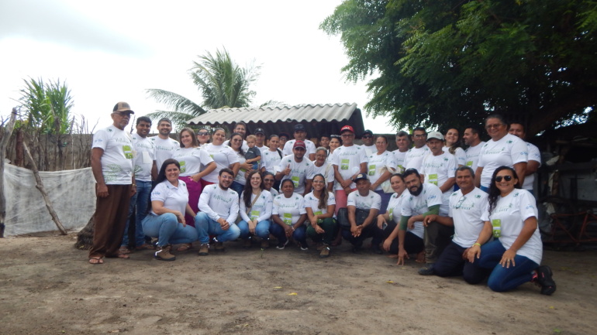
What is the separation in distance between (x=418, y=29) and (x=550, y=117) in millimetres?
2932

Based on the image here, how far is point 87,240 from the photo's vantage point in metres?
6.15

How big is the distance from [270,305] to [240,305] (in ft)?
0.81

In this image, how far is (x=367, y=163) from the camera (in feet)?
22.1

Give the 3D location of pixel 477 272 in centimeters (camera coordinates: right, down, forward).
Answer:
(187, 110, 456)

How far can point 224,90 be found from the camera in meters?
18.8

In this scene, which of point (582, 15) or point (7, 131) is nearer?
point (582, 15)

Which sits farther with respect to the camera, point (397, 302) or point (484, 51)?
point (484, 51)

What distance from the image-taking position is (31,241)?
688 cm

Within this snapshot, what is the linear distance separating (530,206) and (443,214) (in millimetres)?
1464

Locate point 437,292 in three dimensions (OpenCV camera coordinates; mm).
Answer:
(1352, 1220, 4230)

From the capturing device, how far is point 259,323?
3.22m

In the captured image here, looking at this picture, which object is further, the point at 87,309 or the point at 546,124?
the point at 546,124

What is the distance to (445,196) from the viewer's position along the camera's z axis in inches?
229

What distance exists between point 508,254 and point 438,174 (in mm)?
1867

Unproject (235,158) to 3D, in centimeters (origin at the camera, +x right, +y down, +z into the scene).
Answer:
(-95, -13, 654)

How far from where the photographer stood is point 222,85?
61.8ft

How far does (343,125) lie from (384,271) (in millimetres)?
5131

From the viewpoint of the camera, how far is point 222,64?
19000 millimetres

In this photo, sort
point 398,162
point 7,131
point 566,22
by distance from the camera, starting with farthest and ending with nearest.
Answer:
point 7,131
point 398,162
point 566,22

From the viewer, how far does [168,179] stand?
562 centimetres

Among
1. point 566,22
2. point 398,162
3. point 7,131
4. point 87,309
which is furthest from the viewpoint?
point 7,131

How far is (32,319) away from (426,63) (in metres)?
6.03
